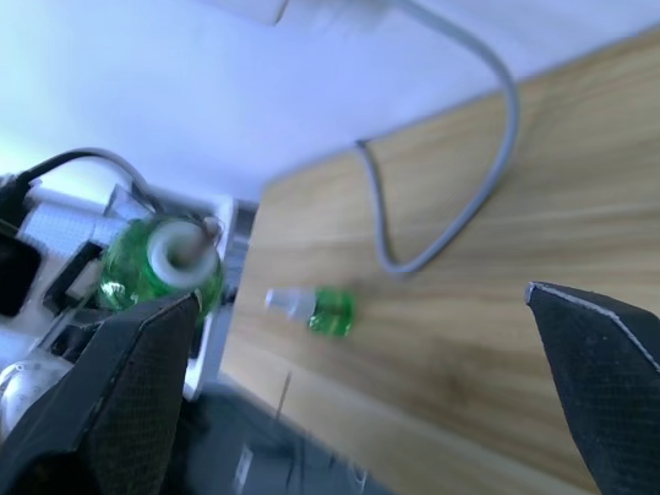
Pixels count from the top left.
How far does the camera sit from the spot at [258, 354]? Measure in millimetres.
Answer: That's 626 millimetres.
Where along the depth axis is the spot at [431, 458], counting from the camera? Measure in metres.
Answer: Close to 0.326 metres.
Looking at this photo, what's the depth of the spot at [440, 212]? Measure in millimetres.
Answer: Estimated at 386 millimetres.
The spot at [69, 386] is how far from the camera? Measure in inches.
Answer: Its depth is about 2.6 inches.
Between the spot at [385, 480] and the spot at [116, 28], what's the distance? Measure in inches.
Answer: 16.3 inches or so.
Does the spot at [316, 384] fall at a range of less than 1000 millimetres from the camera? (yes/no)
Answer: yes
